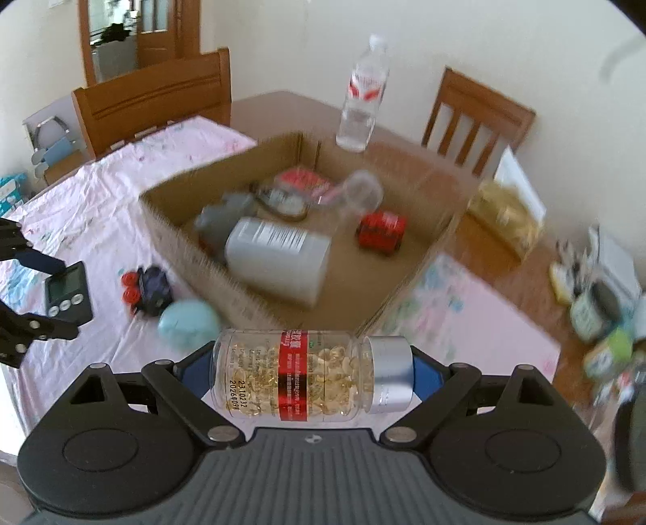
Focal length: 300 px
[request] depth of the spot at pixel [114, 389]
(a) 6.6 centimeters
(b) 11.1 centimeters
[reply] a
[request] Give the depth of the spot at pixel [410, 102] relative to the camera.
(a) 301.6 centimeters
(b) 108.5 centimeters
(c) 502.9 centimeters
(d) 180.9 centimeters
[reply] b
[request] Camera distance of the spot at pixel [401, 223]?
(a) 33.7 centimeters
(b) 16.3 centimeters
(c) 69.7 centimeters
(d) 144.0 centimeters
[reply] a
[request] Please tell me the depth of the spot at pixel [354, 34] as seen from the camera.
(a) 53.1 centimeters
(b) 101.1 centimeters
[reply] b
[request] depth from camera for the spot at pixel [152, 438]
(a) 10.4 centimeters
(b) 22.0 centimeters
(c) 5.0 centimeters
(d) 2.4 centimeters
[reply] c
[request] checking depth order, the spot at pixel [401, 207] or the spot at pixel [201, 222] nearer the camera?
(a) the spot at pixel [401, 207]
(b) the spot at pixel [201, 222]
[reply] b
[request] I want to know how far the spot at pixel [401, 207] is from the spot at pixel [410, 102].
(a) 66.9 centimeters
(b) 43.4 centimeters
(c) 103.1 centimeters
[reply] c
